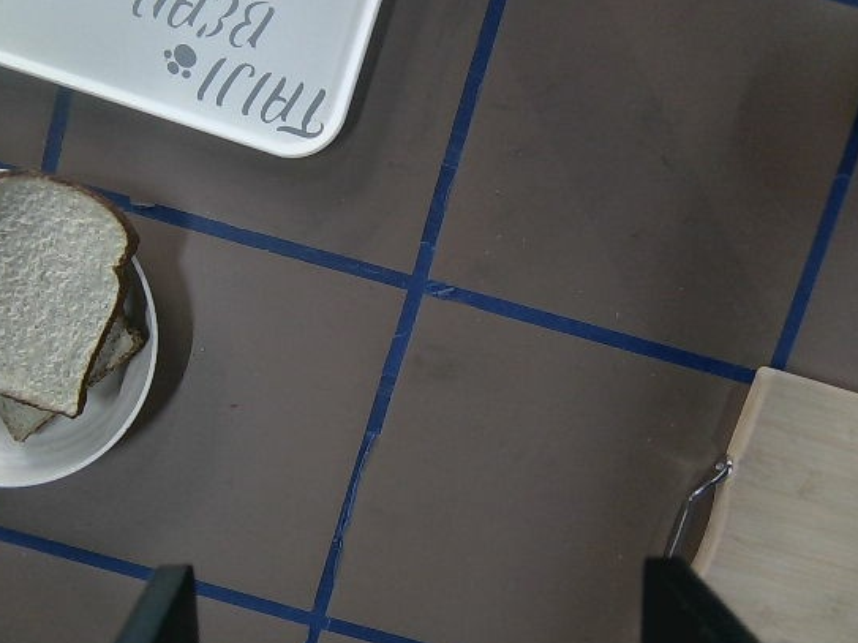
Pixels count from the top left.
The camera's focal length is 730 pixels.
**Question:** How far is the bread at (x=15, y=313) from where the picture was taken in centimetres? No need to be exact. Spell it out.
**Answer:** forty-four centimetres

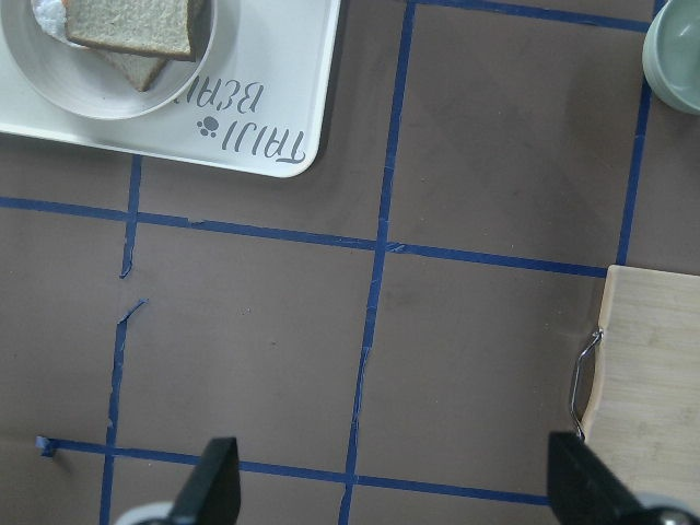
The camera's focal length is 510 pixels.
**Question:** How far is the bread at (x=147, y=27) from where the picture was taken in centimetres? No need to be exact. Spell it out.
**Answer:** forty-four centimetres

